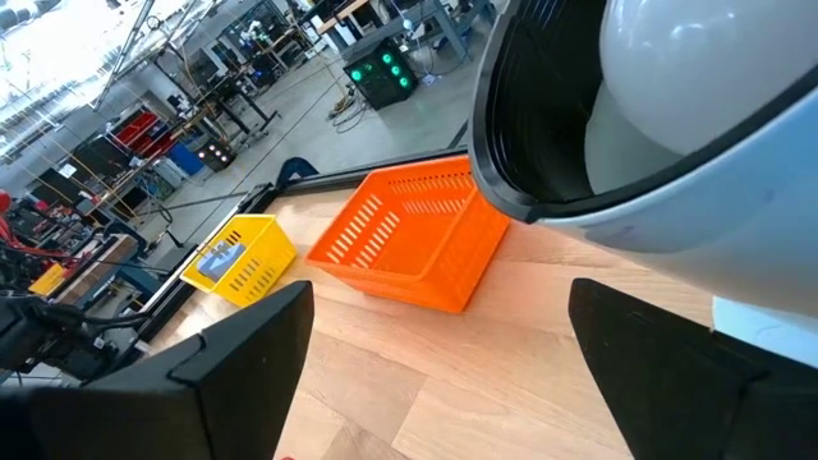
| remaining fingertip advance to the orange tray @ (x=407, y=243) | 25.1 centimeters |
| lateral correction for the orange tray @ (x=407, y=243) | Left by 1.2 centimeters |
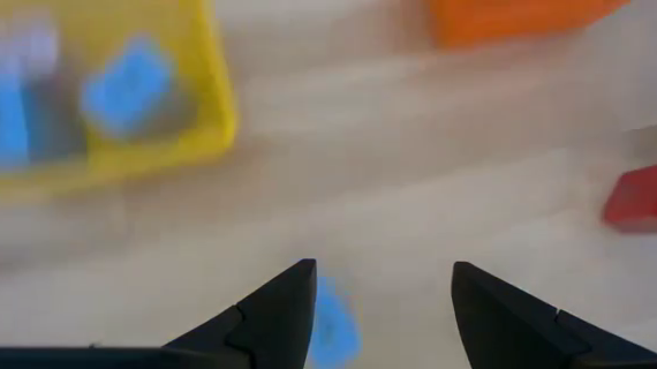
| remaining fingertip advance to the light blue block @ (x=126, y=92) | 10.7 centimeters |
| lateral correction for the light blue block @ (x=126, y=92) | Left by 12.7 centimeters |
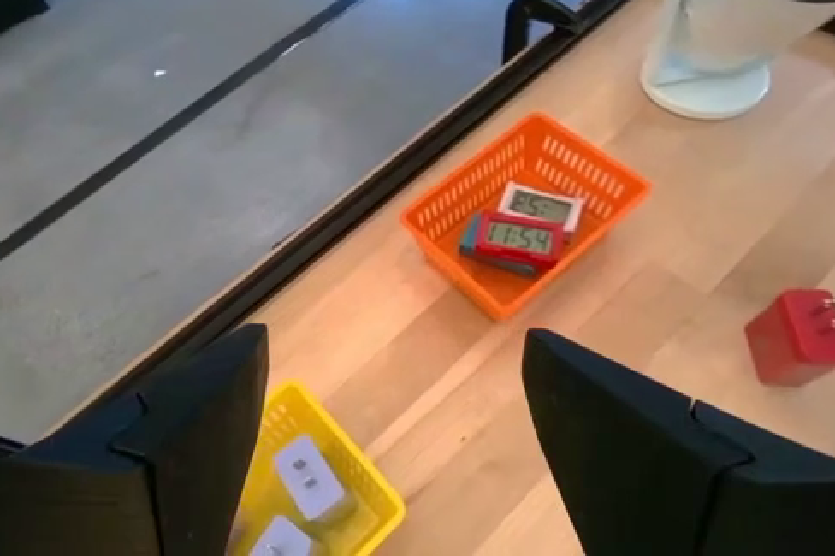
| remaining fingertip advance to the orange tray @ (x=539, y=156) | 37.6 centimeters |
| lateral correction for the orange tray @ (x=539, y=156) | Right by 15.7 centimeters |
